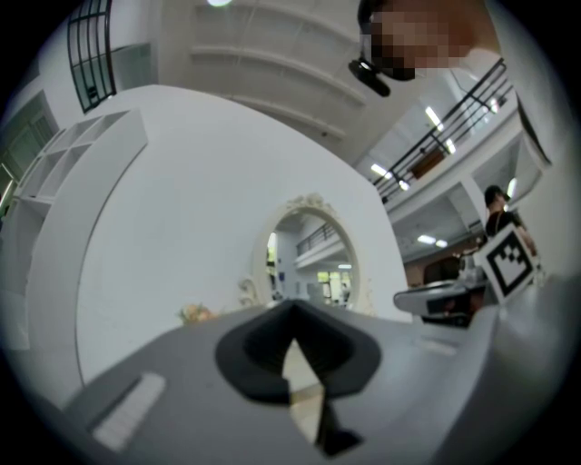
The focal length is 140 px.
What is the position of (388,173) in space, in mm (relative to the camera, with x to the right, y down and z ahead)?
(2808, -1724, 3328)

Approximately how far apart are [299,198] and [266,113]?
480.8 centimetres

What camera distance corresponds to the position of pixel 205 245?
45.7cm

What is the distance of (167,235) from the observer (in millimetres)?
412

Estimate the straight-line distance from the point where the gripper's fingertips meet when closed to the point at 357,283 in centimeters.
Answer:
61.2

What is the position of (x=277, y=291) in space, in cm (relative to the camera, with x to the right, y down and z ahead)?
(-5.2, 21.4, 46.9)

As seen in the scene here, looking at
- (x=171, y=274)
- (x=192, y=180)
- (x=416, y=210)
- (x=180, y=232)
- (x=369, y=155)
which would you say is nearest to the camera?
(x=171, y=274)

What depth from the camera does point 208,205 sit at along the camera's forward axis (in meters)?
0.521

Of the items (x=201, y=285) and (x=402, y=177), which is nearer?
(x=201, y=285)

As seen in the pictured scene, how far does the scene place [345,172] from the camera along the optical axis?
3.579 ft

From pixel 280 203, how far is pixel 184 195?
0.447 meters

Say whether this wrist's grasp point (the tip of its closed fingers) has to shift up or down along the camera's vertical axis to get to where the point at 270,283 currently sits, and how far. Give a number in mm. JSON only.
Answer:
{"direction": "down", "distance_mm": 126}

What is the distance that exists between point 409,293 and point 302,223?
551mm

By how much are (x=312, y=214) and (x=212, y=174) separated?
54.8 centimetres

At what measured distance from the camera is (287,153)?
884 millimetres

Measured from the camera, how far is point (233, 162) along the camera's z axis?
671 mm

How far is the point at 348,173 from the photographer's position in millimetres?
1105

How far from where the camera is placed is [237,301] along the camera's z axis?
0.416 m

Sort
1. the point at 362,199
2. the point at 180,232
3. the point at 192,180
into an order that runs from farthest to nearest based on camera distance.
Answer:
the point at 362,199 → the point at 192,180 → the point at 180,232

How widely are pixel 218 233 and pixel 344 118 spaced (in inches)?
219.25

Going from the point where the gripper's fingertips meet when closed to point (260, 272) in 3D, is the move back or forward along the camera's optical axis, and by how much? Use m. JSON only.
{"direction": "forward", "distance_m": 0.342}

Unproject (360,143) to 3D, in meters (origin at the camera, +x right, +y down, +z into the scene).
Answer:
(2.369, -3.060, 3.919)

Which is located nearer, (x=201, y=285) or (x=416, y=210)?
(x=201, y=285)

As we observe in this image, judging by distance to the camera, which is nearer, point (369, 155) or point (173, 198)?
point (173, 198)

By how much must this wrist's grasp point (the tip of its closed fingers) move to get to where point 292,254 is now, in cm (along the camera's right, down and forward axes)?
(-0.4, 4.0, 46.6)

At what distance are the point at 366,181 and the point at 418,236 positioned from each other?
4.253 m

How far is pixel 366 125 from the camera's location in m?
3.577
